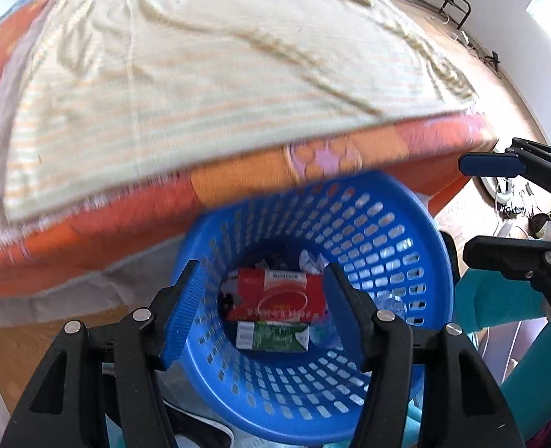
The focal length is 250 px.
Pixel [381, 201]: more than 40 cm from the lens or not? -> No
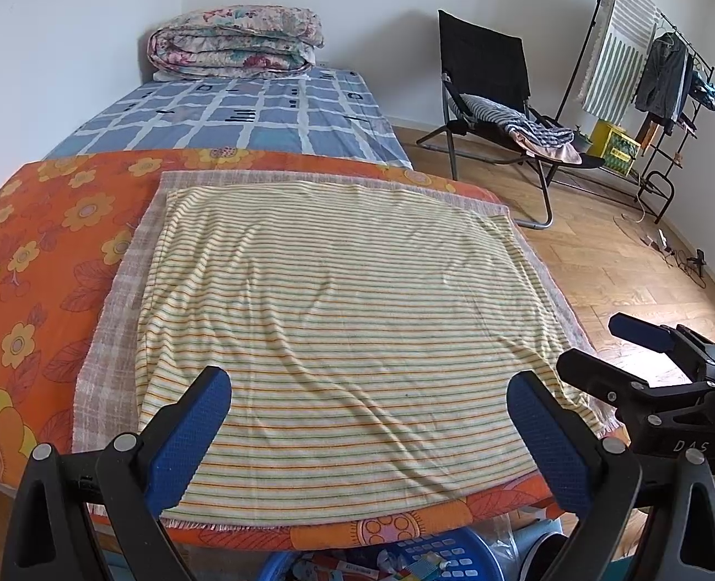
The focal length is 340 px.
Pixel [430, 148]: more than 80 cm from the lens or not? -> Yes
